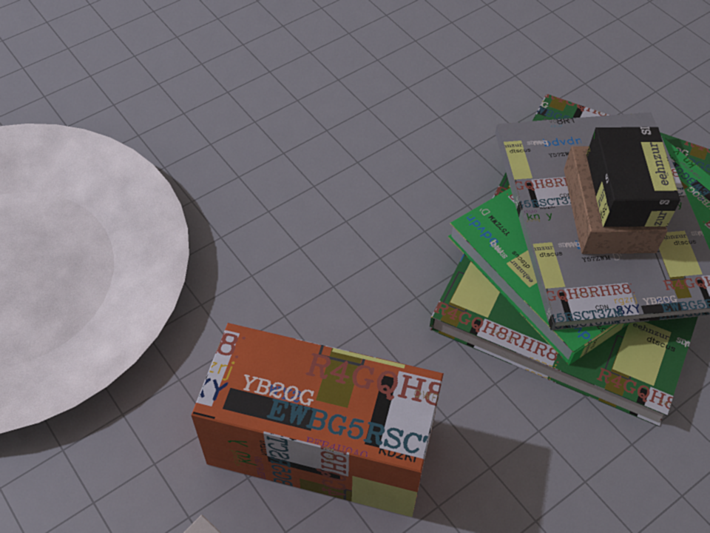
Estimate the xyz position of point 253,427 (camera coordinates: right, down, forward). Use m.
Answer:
(-0.056, 0.088, 0.482)

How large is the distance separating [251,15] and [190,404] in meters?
0.381

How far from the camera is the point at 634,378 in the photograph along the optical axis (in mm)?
565

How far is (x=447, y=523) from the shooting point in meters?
0.527

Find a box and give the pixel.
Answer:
[317, 417]

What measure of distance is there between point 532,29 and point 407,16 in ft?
0.368

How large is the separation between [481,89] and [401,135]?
0.087 meters

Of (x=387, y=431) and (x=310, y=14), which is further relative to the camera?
(x=310, y=14)

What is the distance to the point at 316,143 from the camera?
0.699 metres

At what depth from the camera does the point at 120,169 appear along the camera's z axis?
0.661 meters

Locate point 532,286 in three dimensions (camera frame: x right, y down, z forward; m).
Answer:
(0.118, 0.013, 0.584)

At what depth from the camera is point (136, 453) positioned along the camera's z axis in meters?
0.549

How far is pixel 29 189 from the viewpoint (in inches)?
26.07

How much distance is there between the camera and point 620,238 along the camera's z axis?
1.881 feet

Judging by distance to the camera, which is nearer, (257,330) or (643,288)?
(257,330)

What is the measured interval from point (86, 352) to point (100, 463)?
0.075 metres

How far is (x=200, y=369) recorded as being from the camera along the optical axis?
1.915 ft

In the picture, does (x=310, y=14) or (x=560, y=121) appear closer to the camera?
(x=560, y=121)
